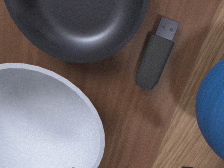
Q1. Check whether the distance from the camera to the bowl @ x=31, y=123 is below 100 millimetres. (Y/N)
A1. N

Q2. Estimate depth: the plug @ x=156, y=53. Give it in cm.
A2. Approximately 11.0 centimetres

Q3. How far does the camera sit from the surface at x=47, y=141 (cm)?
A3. Approximately 14.8 centimetres

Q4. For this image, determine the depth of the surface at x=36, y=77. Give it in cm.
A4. Approximately 12.2 centimetres

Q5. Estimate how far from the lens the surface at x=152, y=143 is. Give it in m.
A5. Approximately 0.143 metres

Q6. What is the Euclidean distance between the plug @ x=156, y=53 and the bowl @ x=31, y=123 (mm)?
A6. Approximately 109 millimetres

